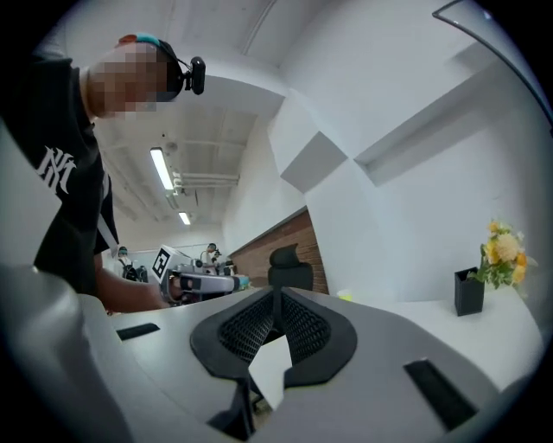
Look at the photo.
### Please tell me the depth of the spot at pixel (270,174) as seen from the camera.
141.5 cm.

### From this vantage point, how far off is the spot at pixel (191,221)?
423.6 cm.

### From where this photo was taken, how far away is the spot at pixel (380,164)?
57.8 cm.

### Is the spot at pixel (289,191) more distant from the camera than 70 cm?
Yes.

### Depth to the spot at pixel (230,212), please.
335.0 cm.

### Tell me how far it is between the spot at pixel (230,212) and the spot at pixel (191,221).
209.9 cm.

